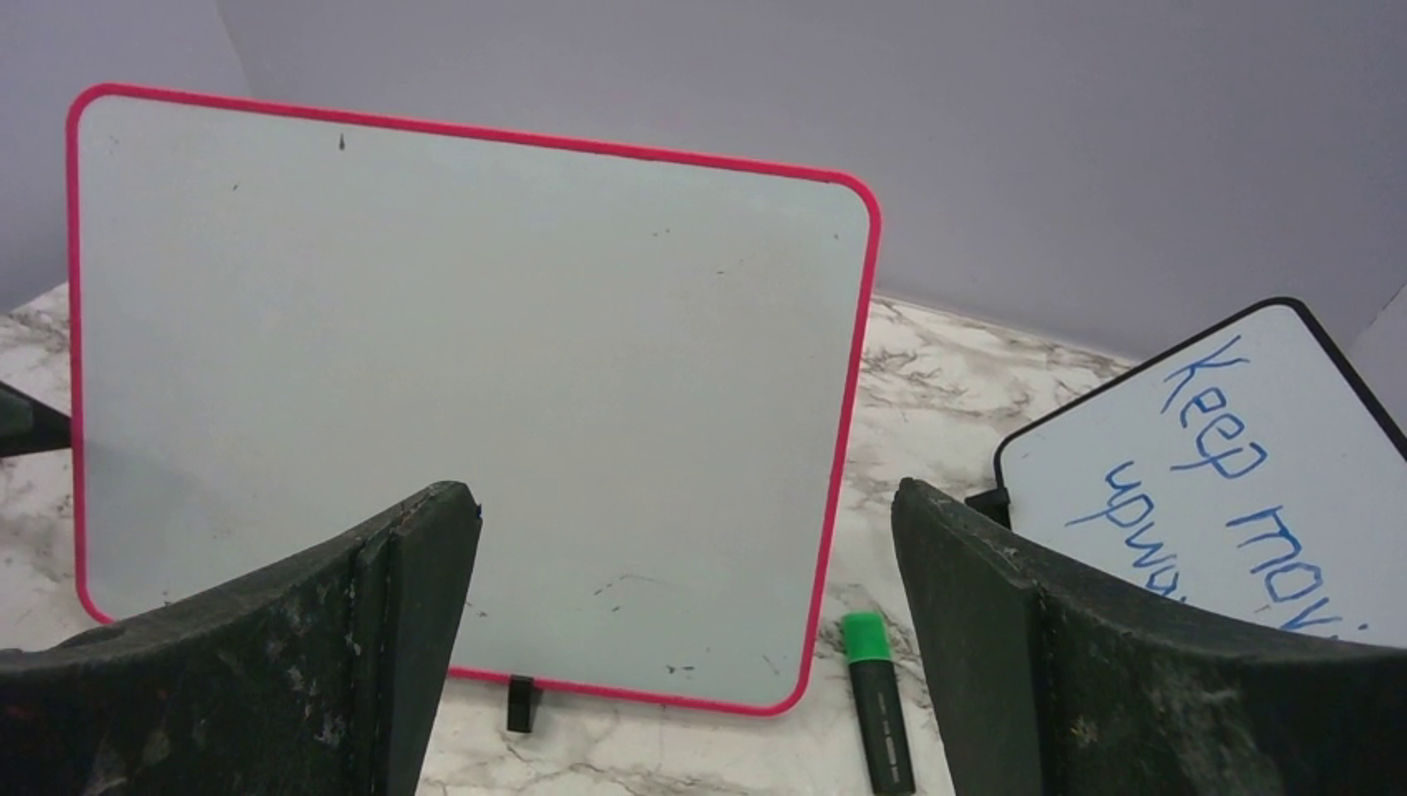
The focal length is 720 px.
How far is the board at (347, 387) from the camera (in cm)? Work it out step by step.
True size: about 43.0 cm
Opposite edges: (73, 353), (844, 449)
Size in the image = sqrt((844 - 73)^2 + (449 - 353)^2) = 777 px
Distance = focal length * true size / size in the image = 720 * 43.0 / 777 = 39.8 cm
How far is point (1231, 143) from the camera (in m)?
0.542
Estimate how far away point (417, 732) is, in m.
0.119
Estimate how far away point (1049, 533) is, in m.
0.466
